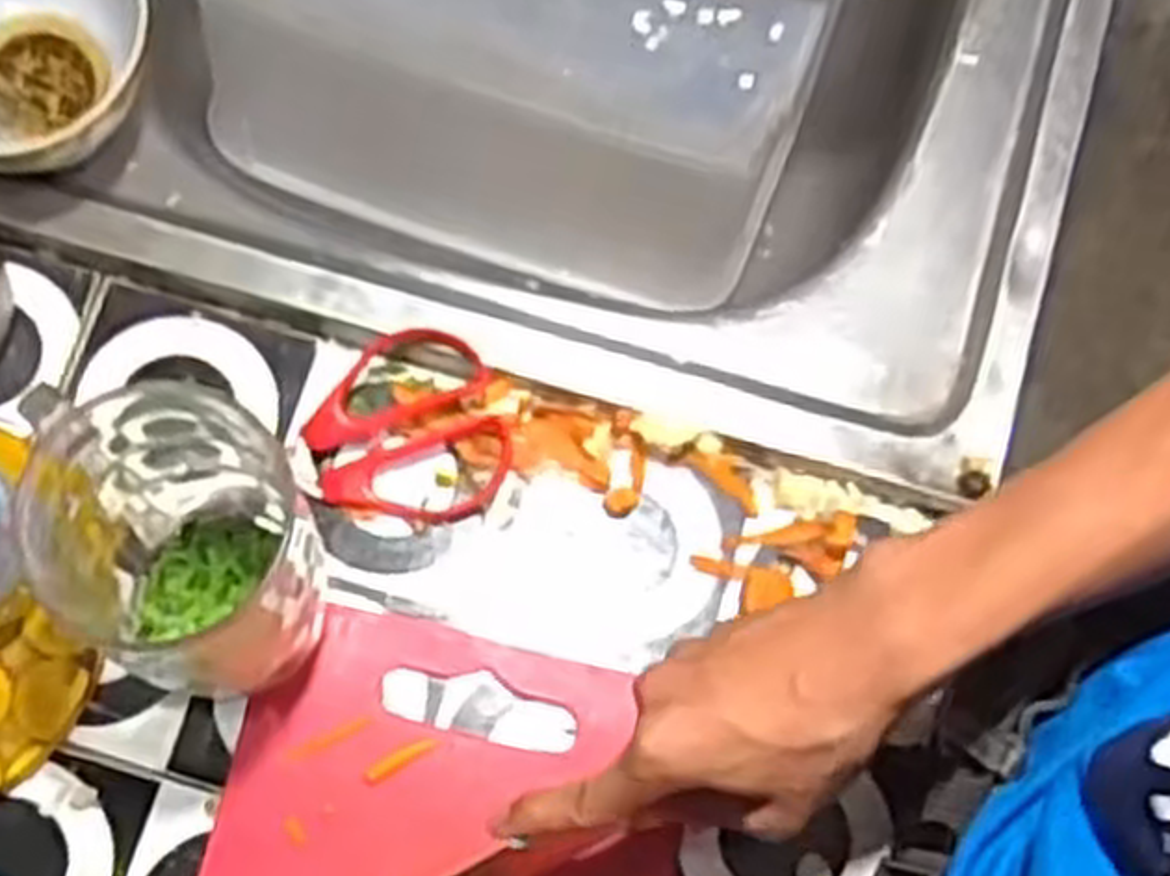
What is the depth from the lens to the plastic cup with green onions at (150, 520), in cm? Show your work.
Edges: (168, 380), (168, 687)
Real span parallel to the image plane ≈ 11.5 cm
Span in the image = 687 − 380 = 307 px
Focal length ≈ 1400 px
Depth = focal length × real span / span in the image = 1400 × 11.5 / 307 = 52.4 cm
